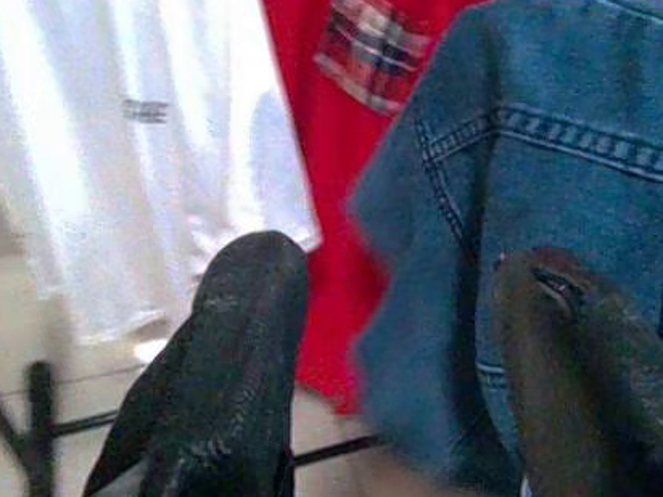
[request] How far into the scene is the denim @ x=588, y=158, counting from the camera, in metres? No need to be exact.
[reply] It's 0.25 m away.
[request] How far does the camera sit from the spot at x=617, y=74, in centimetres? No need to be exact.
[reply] Approximately 24 cm.
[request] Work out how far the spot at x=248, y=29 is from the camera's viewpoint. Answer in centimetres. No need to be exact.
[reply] 44 cm or so.
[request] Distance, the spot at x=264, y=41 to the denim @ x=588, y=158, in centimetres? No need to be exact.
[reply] I get 27 cm.
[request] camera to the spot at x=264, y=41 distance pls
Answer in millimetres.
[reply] I'd say 450 mm.
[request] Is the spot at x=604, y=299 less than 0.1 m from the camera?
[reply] yes
